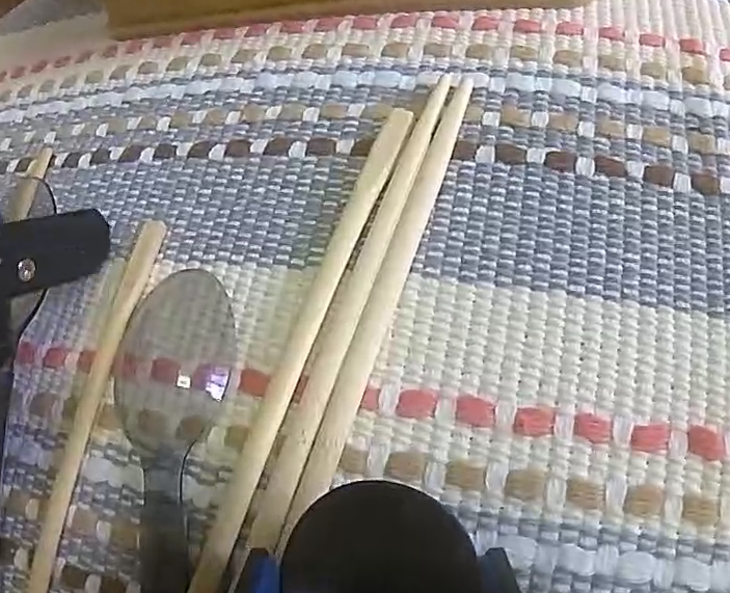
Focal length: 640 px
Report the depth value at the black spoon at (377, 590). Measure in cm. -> 10.5 cm
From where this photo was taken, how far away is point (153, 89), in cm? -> 20.6 cm
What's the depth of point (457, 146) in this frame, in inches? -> 6.5 in
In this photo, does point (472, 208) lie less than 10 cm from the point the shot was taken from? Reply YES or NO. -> NO
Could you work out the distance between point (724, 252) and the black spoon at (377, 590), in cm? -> 11.2 cm
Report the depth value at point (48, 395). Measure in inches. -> 6.3 in
